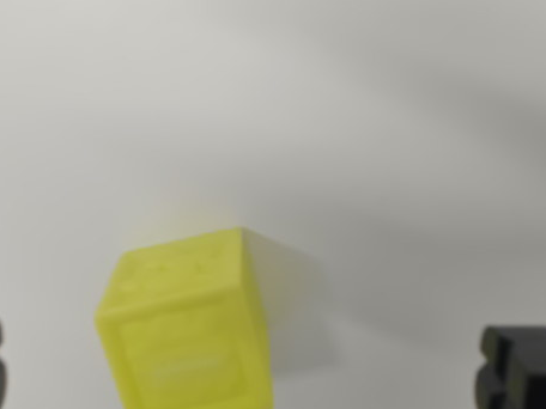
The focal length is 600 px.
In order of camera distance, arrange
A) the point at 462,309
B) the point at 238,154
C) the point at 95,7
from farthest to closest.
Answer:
the point at 462,309 → the point at 238,154 → the point at 95,7

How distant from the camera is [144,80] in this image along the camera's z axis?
0.786 ft

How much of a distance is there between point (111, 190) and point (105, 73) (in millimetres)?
49

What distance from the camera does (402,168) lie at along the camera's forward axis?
257mm

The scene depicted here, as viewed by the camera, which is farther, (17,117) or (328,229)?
(328,229)

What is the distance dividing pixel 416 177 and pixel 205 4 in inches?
4.42

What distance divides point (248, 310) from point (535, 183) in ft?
0.445

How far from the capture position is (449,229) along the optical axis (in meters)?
0.267

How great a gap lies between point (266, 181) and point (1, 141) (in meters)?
0.110

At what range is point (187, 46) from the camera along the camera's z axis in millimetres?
236

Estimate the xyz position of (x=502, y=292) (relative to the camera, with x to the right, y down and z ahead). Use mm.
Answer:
(102, 39, 279)

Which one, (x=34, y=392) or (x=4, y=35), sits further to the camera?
(x=34, y=392)

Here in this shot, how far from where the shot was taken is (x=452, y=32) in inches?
9.45

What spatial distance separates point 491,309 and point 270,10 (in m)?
0.165

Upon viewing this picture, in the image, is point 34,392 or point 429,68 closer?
point 429,68

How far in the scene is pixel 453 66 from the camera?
0.244 metres

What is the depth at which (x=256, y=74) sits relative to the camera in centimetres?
24.1

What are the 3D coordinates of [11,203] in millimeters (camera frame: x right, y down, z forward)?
(-111, 0, 253)

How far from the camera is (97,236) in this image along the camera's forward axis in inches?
10.23

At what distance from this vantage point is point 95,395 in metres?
0.285

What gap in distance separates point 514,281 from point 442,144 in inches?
2.88

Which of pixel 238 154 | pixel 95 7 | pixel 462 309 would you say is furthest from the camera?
pixel 462 309

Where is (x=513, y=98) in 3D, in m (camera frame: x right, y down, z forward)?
(0.097, -0.043, 0.250)
